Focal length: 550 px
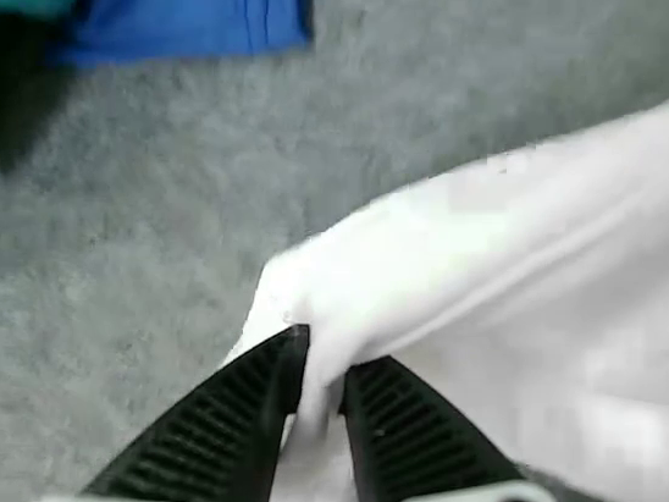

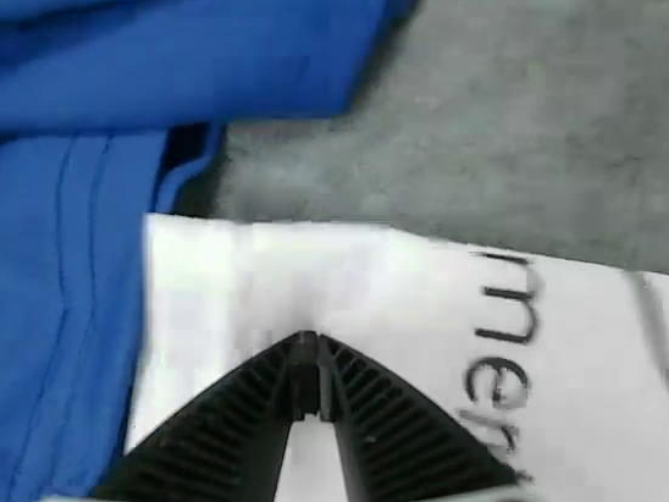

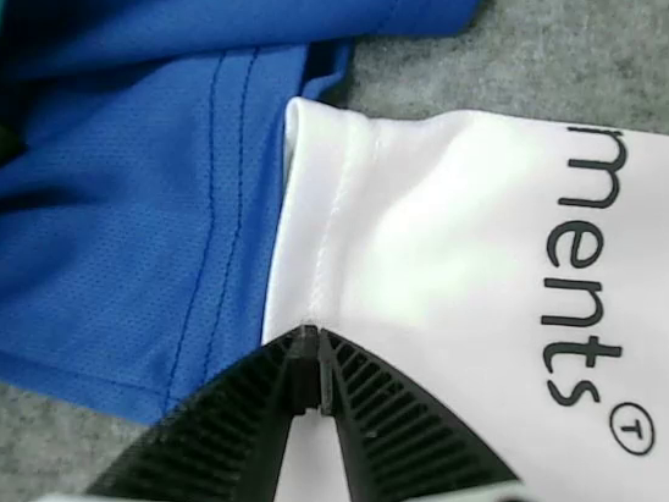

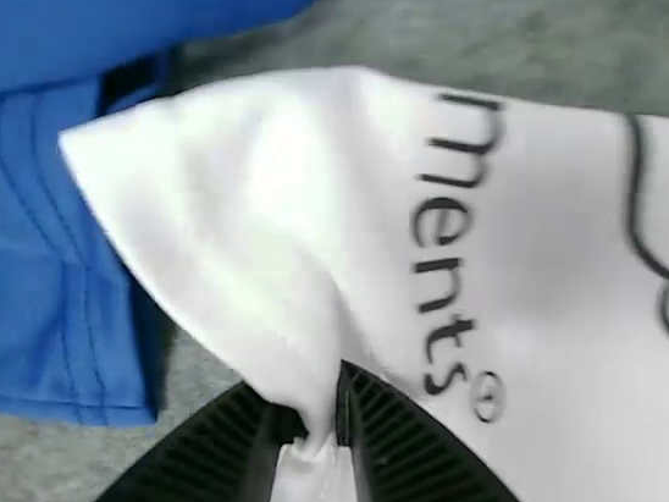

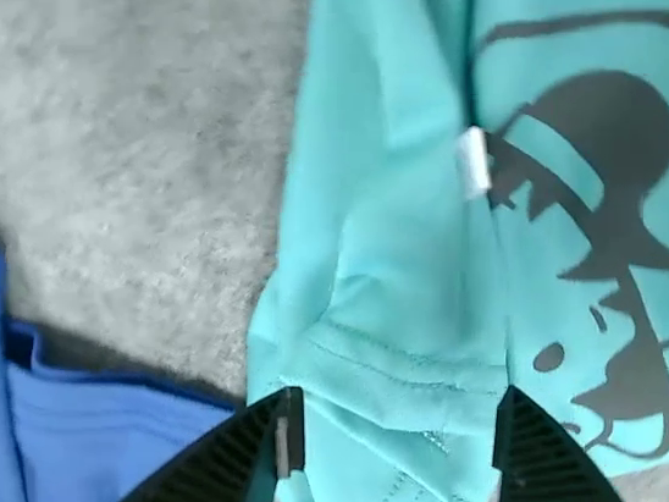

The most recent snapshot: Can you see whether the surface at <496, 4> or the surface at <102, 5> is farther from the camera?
The surface at <102, 5>.
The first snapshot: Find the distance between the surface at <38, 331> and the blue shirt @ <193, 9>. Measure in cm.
13.0 cm.
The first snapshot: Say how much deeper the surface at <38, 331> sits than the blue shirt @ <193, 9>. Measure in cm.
2.9 cm.
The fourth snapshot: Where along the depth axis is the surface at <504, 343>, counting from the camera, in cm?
12.5 cm.
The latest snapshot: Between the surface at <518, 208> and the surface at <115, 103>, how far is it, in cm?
11.6 cm.
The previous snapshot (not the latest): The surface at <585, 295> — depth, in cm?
12.4 cm.
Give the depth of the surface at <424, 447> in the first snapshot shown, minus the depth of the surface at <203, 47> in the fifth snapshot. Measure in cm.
-6.4 cm.
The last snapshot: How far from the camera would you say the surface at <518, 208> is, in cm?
14.2 cm.
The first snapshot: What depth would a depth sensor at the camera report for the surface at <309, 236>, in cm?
18.7 cm.
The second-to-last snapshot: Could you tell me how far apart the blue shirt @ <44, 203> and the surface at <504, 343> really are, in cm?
10.2 cm.
